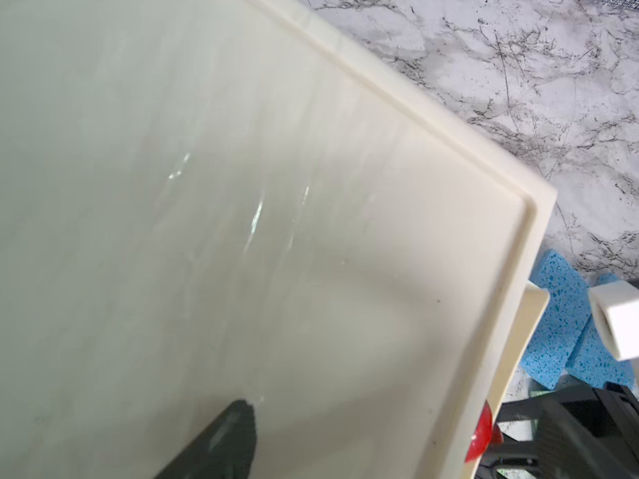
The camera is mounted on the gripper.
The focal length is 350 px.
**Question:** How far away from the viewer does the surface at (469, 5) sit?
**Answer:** 15.4 inches

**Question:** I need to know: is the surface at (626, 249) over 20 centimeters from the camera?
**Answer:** Yep

